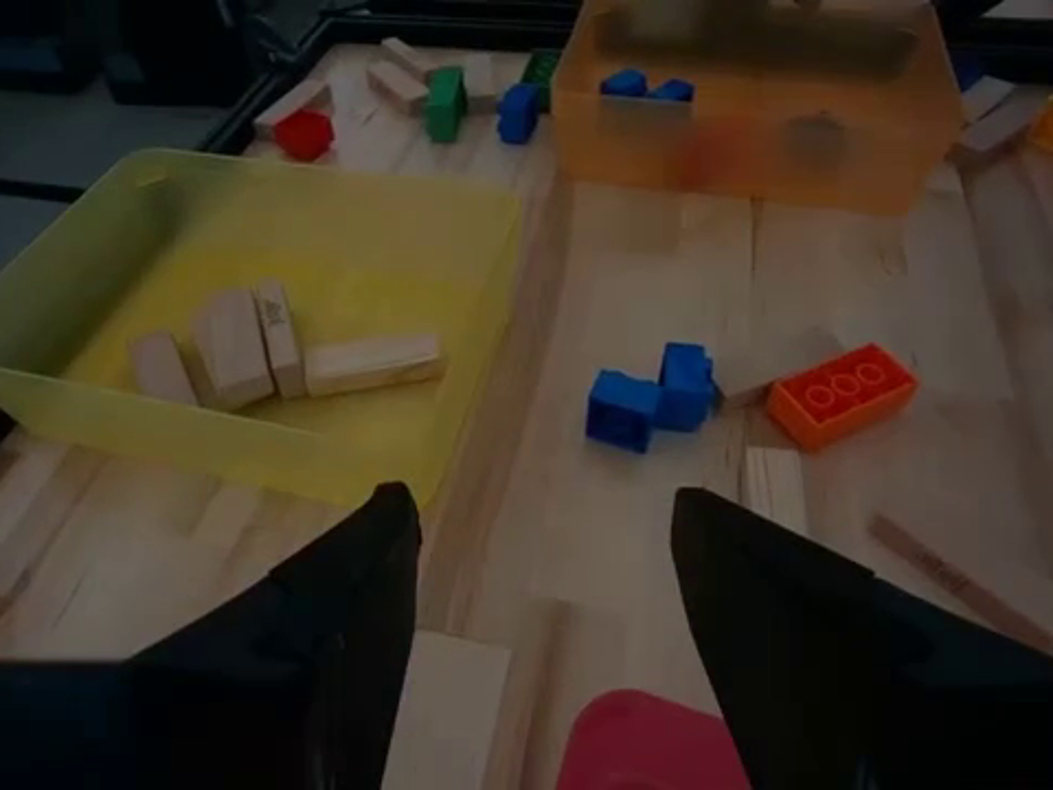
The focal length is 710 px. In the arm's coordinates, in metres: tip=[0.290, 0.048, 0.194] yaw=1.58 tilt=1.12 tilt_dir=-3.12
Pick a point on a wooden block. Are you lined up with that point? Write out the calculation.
Wooden block: at (382, 360)
Going straight down, the gripper lands: below the image
Offset right in the image: about -0.076 m
Offset up in the image: about 0.220 m
Image right, in the arm's axes = (cos(yaw), sin(yaw)) = (cos(1.58), sin(1.58)) = (-0.009, 1.000)
Image up, in the arm's axes = (-sin(yaw), cos(yaw)) = (-1.000, -0.009)
Move = offset right * image right + offset up * image up = -0.076 * (-0.009, 1.000) + 0.220 * (-1.000, -0.009) = (-0.219, -0.078) m
Target = tip + move = (0.290, 0.048) + (-0.219, -0.078) = (0.071, -0.030) m
Distance to move = sqrt((-0.219)^2 + (-0.078)^2) = 0.232 m
Lined up (within 0.02 m)? 0.232 >= 0.02, so no
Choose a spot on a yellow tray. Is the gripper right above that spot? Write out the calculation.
Yellow tray: at (387, 249)
Going straight down, the gripper lands: below the image
Offset right in the image: about -0.082 m
Offset up in the image: about 0.316 m
Image right, in the arm's axes = (cos(yaw), sin(yaw)) = (cos(1.58), sin(1.58)) = (-0.009, 1.000)
Image up, in the arm's axes = (-sin(yaw), cos(yaw)) = (-1.000, -0.009)
Move = offset right * image right + offset up * image up = -0.082 * (-0.009, 1.000) + 0.316 * (-1.000, -0.009) = (-0.315, -0.085) m
Target = tip + move = (0.290, 0.048) + (-0.315, -0.085) = (-0.025, -0.037) m
Distance to move = sqrt((-0.315)^2 + (-0.085)^2) = 0.326 m
Lined up (within 0.02 m)? 0.326 >= 0.02, so no
